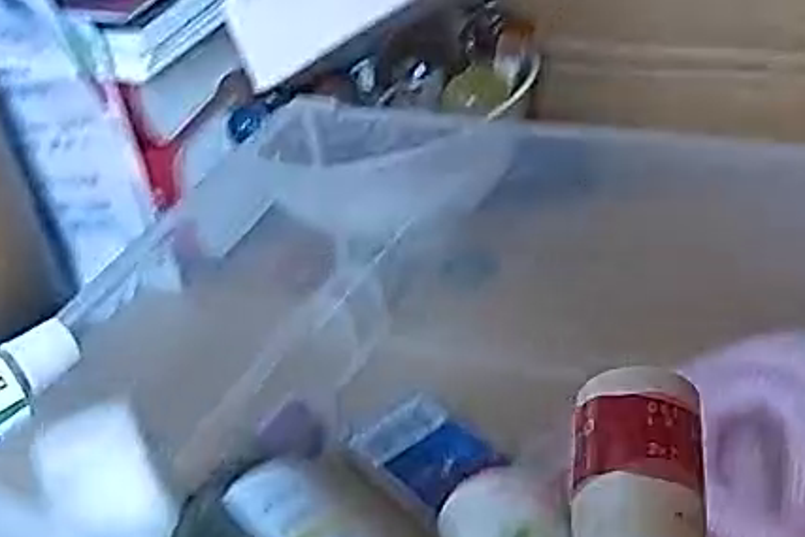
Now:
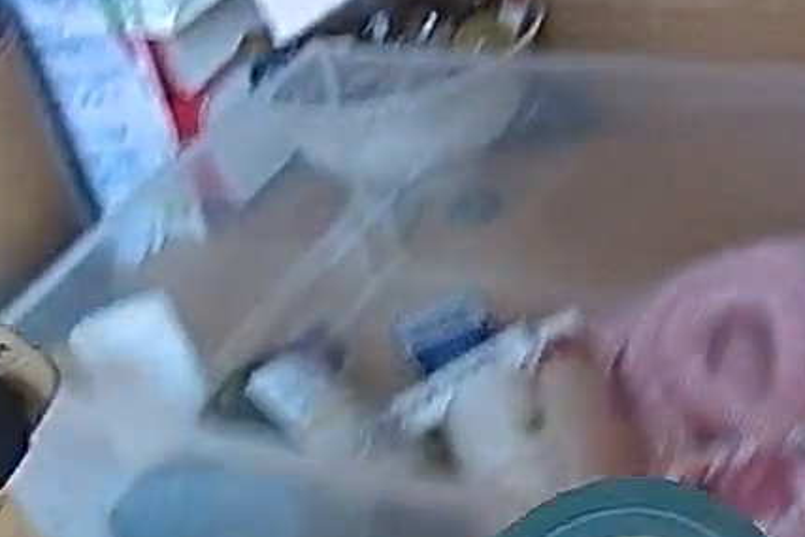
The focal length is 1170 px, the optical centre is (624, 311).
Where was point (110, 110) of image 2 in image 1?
[80, 156]
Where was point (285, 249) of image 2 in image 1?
[266, 311]
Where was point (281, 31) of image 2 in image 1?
[262, 77]
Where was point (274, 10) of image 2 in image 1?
[253, 54]
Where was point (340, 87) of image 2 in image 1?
[323, 146]
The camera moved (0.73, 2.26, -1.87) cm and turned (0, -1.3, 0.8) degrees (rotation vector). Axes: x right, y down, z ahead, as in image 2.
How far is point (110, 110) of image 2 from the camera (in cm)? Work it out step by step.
Match in image 1: (80, 156)
Lens distortion: too large to triangulate
Estimated depth ≈ 39.2 cm
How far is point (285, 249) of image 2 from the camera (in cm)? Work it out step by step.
Match in image 1: (266, 311)
Lens distortion: too large to triangulate
Estimated depth ≈ 34.2 cm
